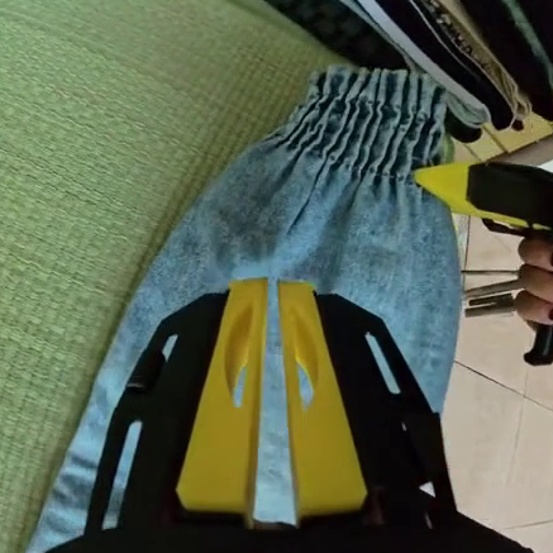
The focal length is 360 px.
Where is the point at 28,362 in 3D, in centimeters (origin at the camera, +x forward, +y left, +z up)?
(17.7, 14.7, -4.9)

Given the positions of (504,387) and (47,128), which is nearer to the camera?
(47,128)

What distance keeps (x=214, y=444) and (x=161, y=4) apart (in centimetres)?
34.7

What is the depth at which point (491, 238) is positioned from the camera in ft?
4.487

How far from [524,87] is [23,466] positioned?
0.550 m

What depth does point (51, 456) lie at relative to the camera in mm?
170

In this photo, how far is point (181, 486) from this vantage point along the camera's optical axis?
6.1cm

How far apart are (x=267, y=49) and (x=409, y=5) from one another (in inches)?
5.54

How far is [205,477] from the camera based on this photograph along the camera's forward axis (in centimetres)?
6.3

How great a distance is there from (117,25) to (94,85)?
0.068 metres

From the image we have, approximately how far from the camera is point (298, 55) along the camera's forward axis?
309 mm

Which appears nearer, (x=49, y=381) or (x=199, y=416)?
(x=199, y=416)

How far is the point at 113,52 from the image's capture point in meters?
0.231

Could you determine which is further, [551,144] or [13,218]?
[551,144]

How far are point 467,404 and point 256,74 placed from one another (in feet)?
4.403

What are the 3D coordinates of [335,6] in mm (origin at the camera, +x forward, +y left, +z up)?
(292, -58, 266)

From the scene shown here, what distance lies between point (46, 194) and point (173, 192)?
0.086 meters

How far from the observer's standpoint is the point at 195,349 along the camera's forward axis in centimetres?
9.2

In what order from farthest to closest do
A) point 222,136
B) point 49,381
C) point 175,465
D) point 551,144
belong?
point 551,144 > point 222,136 > point 49,381 > point 175,465

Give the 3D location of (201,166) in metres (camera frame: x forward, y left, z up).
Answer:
(0.248, 0.053, 0.080)

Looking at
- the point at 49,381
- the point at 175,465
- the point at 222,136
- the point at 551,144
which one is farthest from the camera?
the point at 551,144

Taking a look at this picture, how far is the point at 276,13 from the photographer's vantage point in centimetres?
30.9

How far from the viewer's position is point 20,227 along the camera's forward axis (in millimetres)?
187
